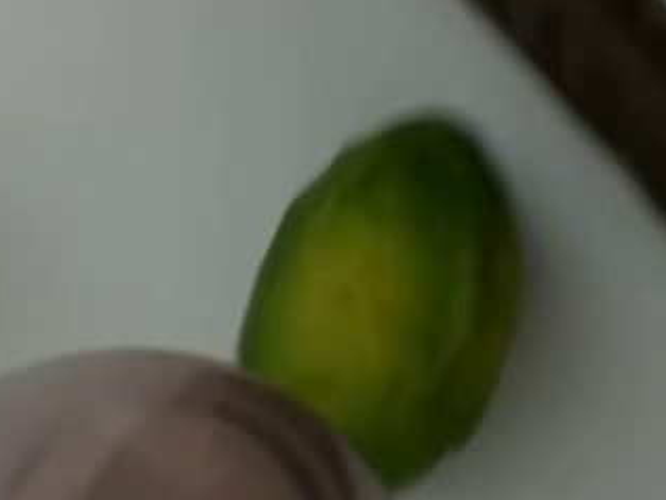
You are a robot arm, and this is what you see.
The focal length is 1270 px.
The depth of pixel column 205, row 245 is 12 inches.
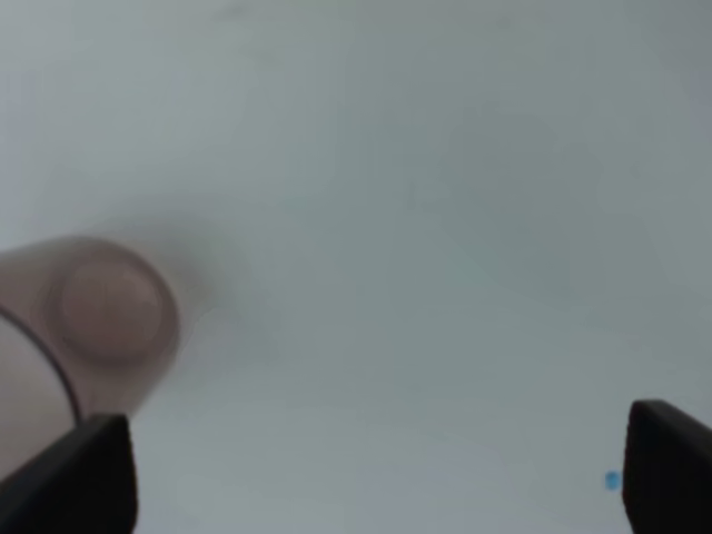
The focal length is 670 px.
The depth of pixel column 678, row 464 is 4 inches.
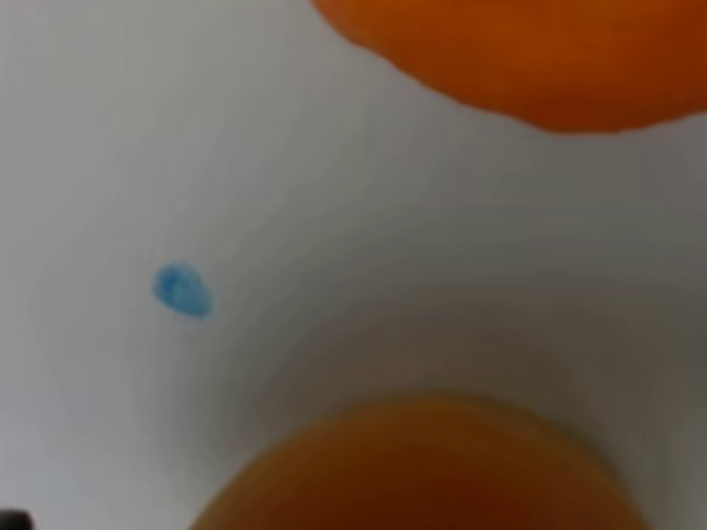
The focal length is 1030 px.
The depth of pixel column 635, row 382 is 5 inches.
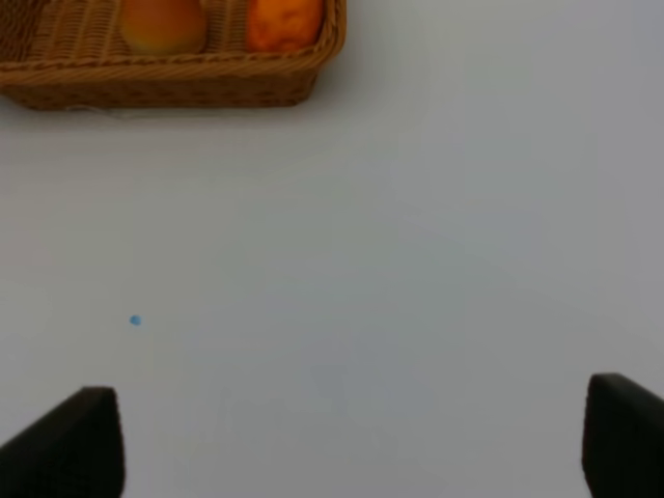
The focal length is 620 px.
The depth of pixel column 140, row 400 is 15 inches.
